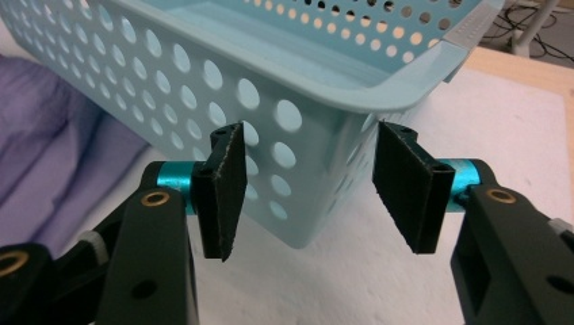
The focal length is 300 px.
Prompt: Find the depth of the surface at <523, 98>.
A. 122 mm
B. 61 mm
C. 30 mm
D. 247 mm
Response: D

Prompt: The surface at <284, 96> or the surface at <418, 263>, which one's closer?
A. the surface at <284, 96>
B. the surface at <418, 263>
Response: A

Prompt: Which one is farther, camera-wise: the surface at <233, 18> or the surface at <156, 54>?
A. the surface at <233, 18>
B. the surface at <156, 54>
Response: A

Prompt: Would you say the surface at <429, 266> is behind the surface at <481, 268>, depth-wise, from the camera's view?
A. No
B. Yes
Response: B

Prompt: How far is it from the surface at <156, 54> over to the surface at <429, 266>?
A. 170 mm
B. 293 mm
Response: A

